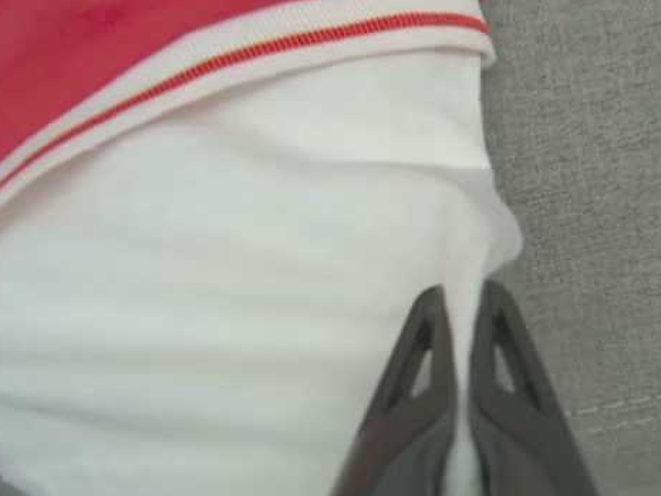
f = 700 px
In this picture, how far from the camera is the white sleeve seen at [209, 304]? Tell me briefly. -> The white sleeve seen at [209, 304] is at a depth of 0.151m.
dist point [394, 165] to the white sleeve seen at [209, 304]? Tell me briefly. -> The distance from point [394, 165] to the white sleeve seen at [209, 304] is 0.048m.
Tell me how far into the scene point [235, 17] sits, measured from the camera. Tell me briefly. -> The estimated depth of point [235, 17] from the camera is 0.149m.
